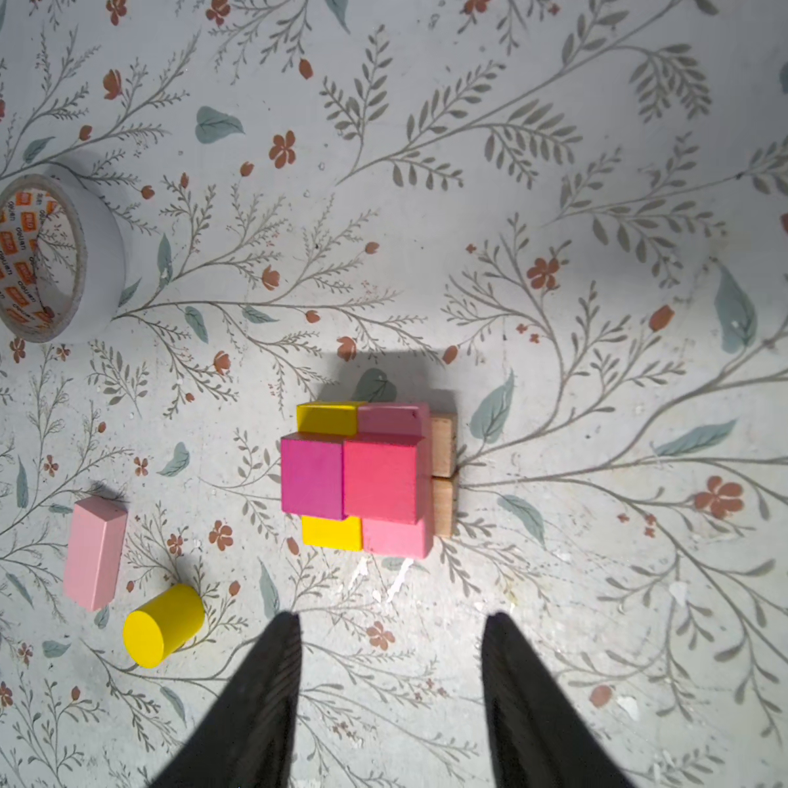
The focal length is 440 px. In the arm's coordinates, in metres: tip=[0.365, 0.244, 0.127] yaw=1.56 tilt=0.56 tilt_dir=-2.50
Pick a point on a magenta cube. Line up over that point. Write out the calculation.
Magenta cube: at (312, 463)
Where the gripper would land: (479, 494)
Gap right in the image ≈ -0.060 m
Gap up in the image ≈ 0.017 m
Image right, in the arm's axes = (cos(yaw), sin(yaw)) = (cos(1.56), sin(1.56)) = (0.011, 1.000)
Image up, in the arm's axes = (-sin(yaw), cos(yaw)) = (-1.000, 0.011)
Move = gap right × image right + gap up × image up = -0.060 × (0.011, 1.000) + 0.017 × (-1.000, 0.011) = (-0.018, -0.060) m
Goal = tip + move = (0.365, 0.244) + (-0.018, -0.060) = (0.347, 0.184) m
Distance to move = √((-0.018)² + (-0.060)²) = 0.063 m
Lined up to begin with (within 0.02 m)? 0.063 ≥ 0.02, so no
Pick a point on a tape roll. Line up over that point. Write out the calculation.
Tape roll: at (54, 239)
Where the gripper would land: (479, 494)
Gap right in the image ≈ -0.272 m
Gap up in the image ≈ 0.134 m
Image right, in the arm's axes = (cos(yaw), sin(yaw)) = (cos(1.56), sin(1.56)) = (0.011, 1.000)
Image up, in the arm's axes = (-sin(yaw), cos(yaw)) = (-1.000, 0.011)
Move = gap right × image right + gap up × image up = -0.272 × (0.011, 1.000) + 0.134 × (-1.000, 0.011) = (-0.137, -0.271) m
Goal = tip + move = (0.365, 0.244) + (-0.137, -0.271) = (0.228, -0.027) m
Distance to move = √((-0.137)² + (-0.271)²) = 0.304 m
Lined up to begin with (within 0.02 m)? 0.304 ≥ 0.02, so no
